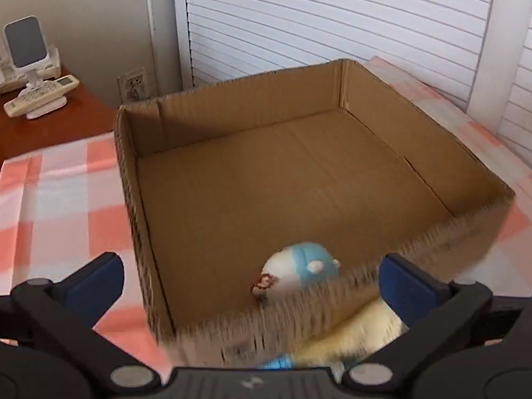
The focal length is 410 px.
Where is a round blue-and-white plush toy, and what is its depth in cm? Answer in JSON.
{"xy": [299, 265], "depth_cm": 23.8}
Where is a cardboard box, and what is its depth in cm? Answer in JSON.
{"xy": [239, 170], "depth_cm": 38.4}
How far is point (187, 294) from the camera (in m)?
0.271
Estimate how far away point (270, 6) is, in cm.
73.9
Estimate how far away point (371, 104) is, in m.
0.410
